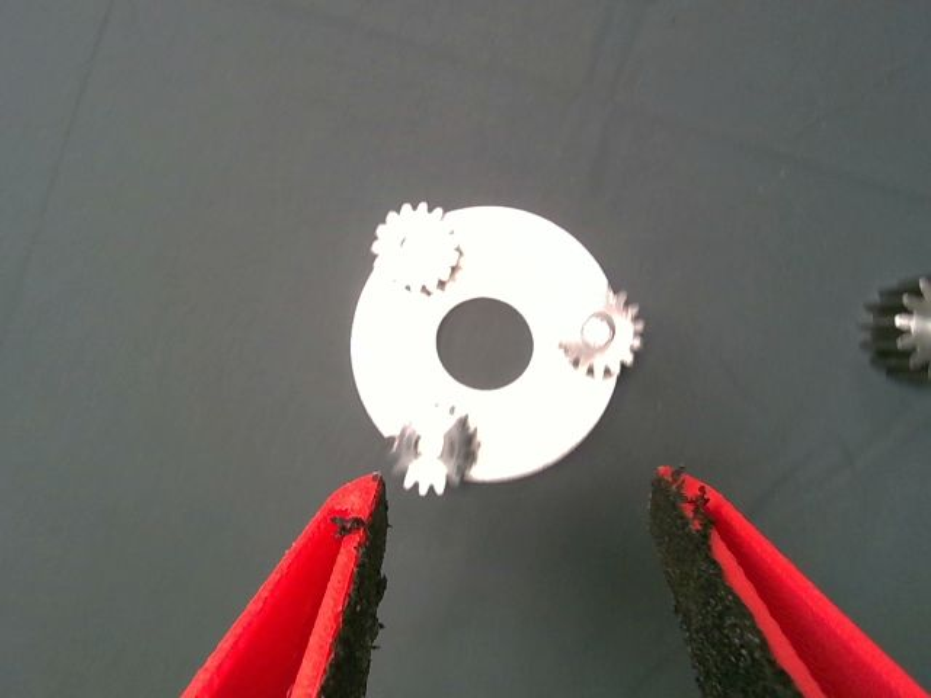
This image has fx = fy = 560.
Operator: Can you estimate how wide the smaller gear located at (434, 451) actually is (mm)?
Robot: 42mm.
